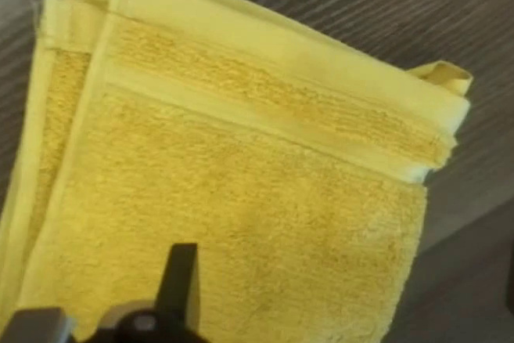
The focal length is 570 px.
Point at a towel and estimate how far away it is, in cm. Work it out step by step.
Location: (226, 135)
Edge pixels: (20, 140), (407, 272)
Span in pixels = √((407 - 20)² + (272 - 140)²) = 409 px
Real span ≈ 16.5 cm
Depth = focal length · real span / span in pixels = 570 · 16.5 / 409 = 23.0 cm
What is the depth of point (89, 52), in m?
0.208
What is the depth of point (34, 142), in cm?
21.4
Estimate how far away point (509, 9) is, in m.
0.251
